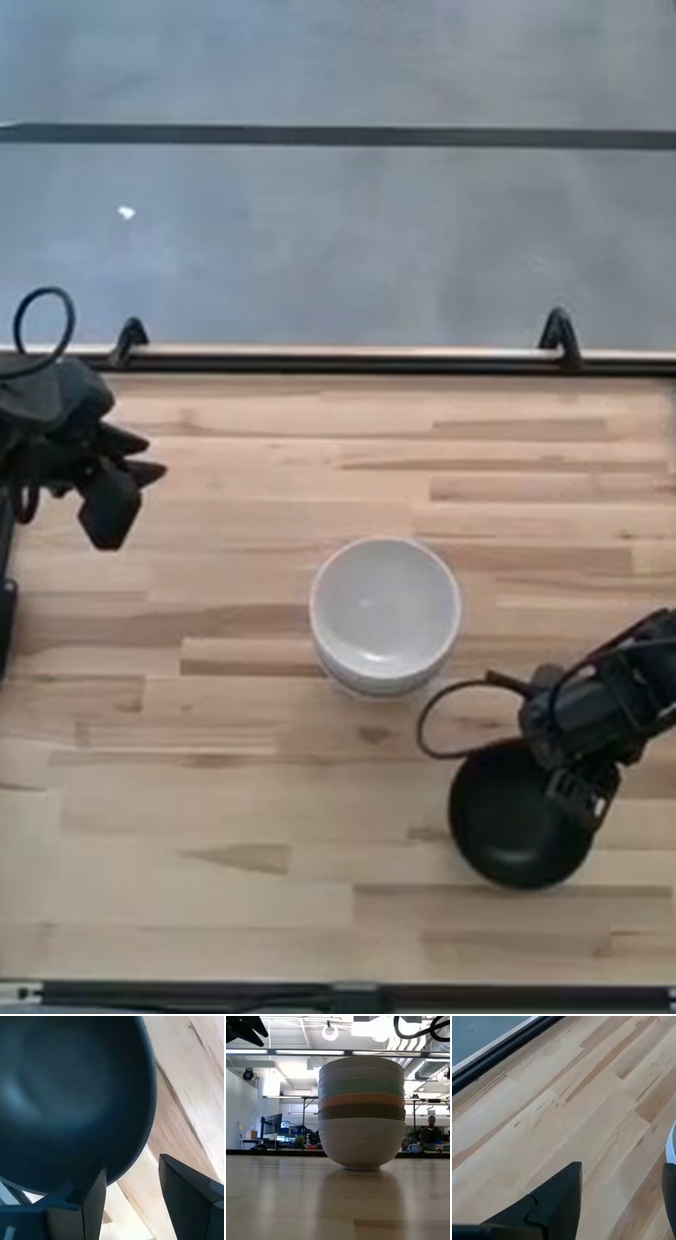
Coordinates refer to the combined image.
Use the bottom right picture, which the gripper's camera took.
**So how far away from us is the spot at x=617, y=1145 in this picture? (Unit: centimetres)**
42.6 cm

**Nearer to camera: the spot at x=592, y=1185, or the spot at x=610, y=1049?**
The spot at x=592, y=1185

**How long would a straight line from the spot at x=610, y=1049 to the spot at x=459, y=1123 be? (Unit: centimetres)**
31.4 cm

**Distance of the spot at x=523, y=1218 from the lens? (Unit: centimetres)**
6.4 cm

**Along the viewing direction, how far away is the spot at x=590, y=1180? (Unit: centimetres)**
39.6 cm

**How far away does the spot at x=459, y=1123 sit from the point where this was shot? (Unit: centimetres)**
42.2 cm

